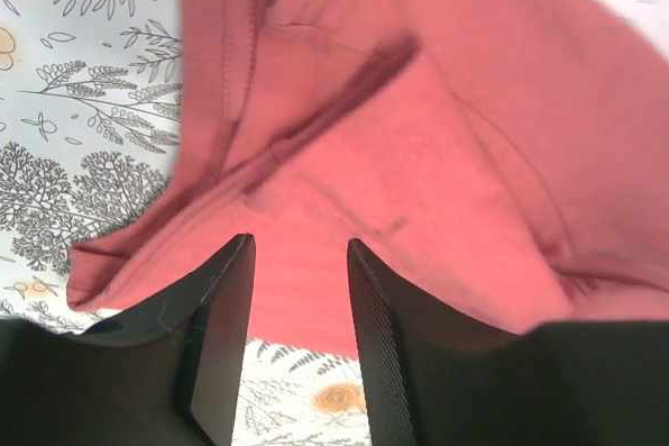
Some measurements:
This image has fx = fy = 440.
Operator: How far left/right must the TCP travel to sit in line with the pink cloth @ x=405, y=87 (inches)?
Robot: Right by 1.7 inches.
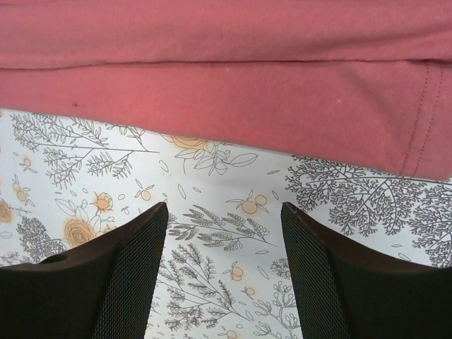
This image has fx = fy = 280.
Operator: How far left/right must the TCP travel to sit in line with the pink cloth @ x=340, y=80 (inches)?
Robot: Right by 2.7 inches.
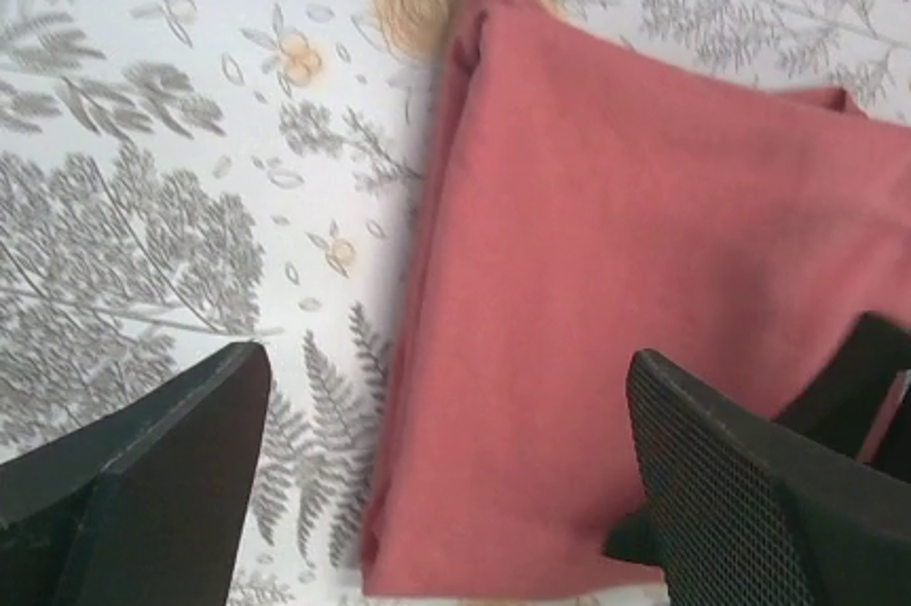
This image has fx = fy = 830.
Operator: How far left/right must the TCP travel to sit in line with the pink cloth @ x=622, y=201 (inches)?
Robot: Right by 2.6 inches.
